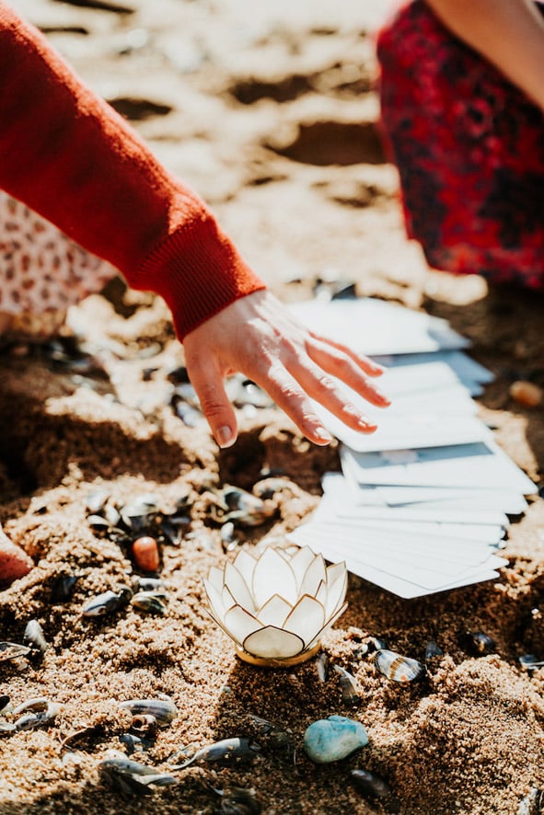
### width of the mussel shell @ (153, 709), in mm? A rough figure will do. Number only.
17

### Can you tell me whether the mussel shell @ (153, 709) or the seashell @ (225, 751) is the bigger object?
seashell

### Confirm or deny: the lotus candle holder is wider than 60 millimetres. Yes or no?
yes

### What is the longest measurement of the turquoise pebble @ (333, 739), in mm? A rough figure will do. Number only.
41

